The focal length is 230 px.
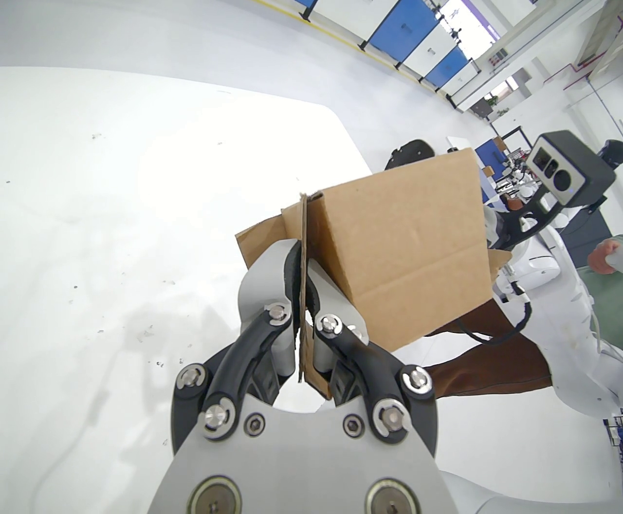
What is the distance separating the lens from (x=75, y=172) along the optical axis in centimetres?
25.9

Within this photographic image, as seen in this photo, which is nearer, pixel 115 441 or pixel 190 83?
pixel 115 441

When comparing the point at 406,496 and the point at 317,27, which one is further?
the point at 317,27

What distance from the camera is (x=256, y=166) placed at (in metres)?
0.428

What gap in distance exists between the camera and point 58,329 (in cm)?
20.6

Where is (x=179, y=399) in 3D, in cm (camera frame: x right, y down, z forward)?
(-3.5, 4.0, 6.6)

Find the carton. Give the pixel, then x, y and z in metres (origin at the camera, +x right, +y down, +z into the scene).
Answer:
[409,253], at (0.048, -0.004, 0.105)

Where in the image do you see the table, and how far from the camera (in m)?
(98, 171), 0.274 m

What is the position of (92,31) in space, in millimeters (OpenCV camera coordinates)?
(-1090, -1201, 1048)

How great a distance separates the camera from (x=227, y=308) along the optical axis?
305 millimetres

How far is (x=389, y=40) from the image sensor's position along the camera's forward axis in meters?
3.598

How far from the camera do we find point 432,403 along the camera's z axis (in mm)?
65

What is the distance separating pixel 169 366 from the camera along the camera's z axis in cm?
24.6

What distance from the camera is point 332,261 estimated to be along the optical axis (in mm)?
103

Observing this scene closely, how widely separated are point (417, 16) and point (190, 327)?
5342 mm

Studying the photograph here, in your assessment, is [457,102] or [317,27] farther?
[457,102]

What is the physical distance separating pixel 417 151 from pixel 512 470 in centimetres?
296.8

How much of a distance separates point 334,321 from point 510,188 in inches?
91.36

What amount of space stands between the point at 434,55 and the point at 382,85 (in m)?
2.108
